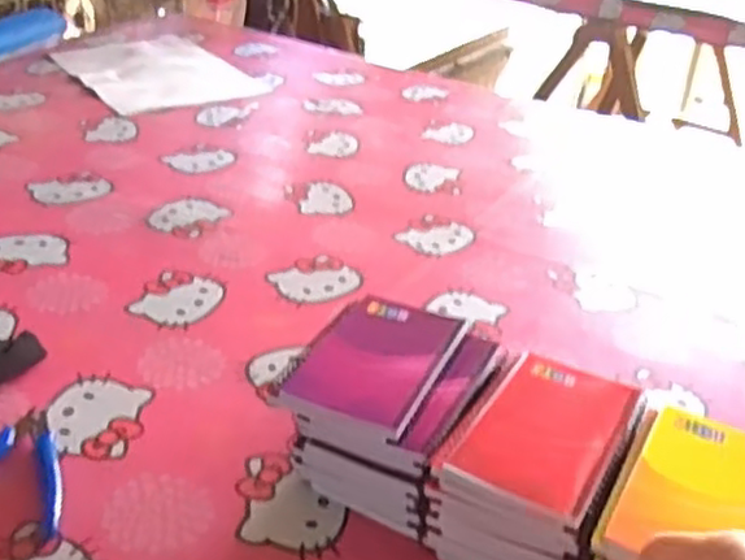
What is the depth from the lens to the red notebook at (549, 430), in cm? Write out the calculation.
Edges: (460, 425), (604, 476)
Actual span across the view ≈ 9.3 cm
Span in pixels = sqrt((604 - 460)^2 + (476 - 425)^2) = 153 px
Focal length ≈ 840 px
Depth = focal length * actual span / span in pixels = 840 * 9.3 / 153 = 51.1 cm
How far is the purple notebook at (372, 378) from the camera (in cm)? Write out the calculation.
Edges: (412, 306), (334, 430)
Actual span across the view ≈ 9.8 cm
Span in pixels = sqrt((412 - 334)^2 + (430 - 306)^2) = 146 px
Depth = focal length * actual span / span in pixels = 840 * 9.8 / 146 = 56.4 cm
